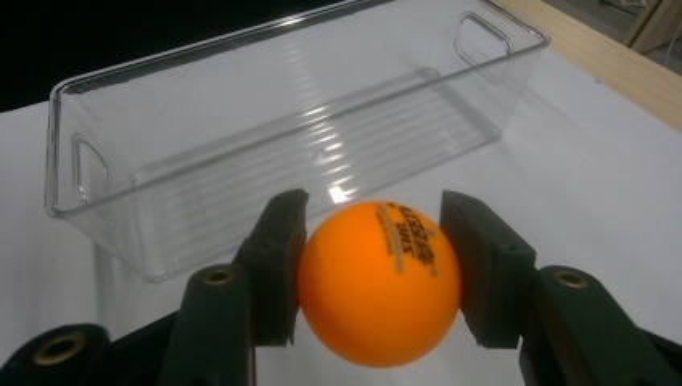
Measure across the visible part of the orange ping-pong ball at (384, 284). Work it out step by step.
Physical span ~ 3.7 cm
Opposite edges: (298, 284), (460, 284)
Span in pixels = 460 - 298 = 162 px
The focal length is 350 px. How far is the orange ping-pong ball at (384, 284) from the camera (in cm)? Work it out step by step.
Distance = focal length * physical span / span in pixels = 350 * 3.7 / 162 = 8.0 cm
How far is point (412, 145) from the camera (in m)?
0.211
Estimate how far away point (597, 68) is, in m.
0.320
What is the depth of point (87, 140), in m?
0.194
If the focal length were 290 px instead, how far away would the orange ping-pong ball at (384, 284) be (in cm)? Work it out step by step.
Distance = focal length * physical span / span in pixels = 290 * 3.7 / 162 = 6.6 cm
